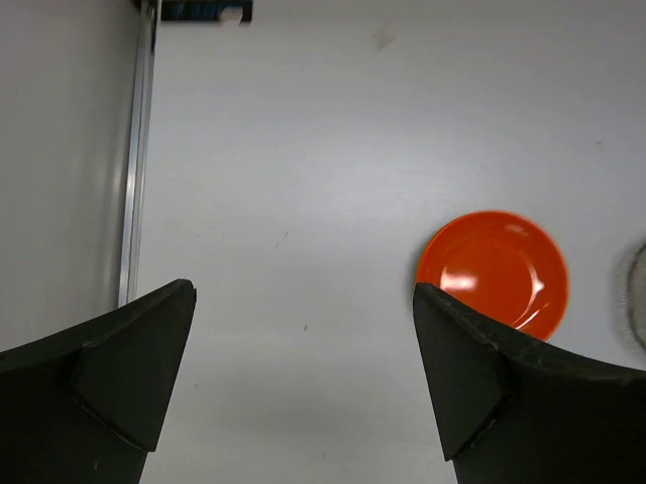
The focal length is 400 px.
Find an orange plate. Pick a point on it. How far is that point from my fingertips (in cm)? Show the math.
Where the fingertips would meet: pixel (301, 290), depth ≈ 14.9 cm
Orange plate: pixel (492, 259), depth ≈ 41.7 cm
Forward = object depth - fingertip depth = 41.7 - 14.9 = 26.8 cm
Right of the fingertips ≈ 19.2 cm
Down from the fingertips ≈ -0.2 cm
Straight-line distance = √(forward² + right² + down²) = √(26.8² + 19.2² + (-0.2)²) = 33.0 cm
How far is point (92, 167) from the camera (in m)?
0.439
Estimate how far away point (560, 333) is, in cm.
41.8
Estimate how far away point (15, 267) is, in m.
0.343
